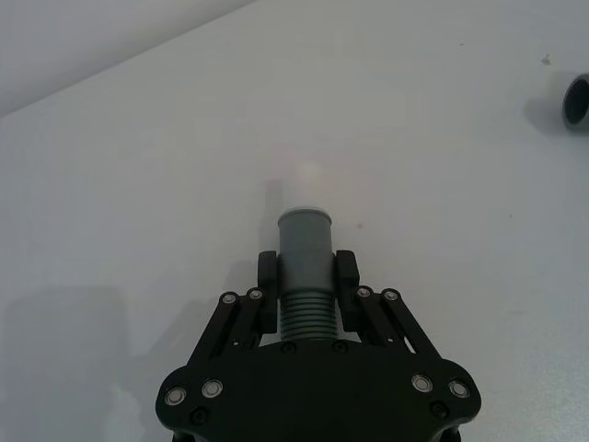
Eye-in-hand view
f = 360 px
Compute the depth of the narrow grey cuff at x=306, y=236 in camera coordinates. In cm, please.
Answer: Around 16.0 cm.
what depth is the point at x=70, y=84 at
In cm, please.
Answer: Around 29.1 cm.
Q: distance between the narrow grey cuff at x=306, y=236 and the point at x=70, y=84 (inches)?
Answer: Around 10.1 in.
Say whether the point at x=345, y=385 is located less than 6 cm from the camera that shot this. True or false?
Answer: False.
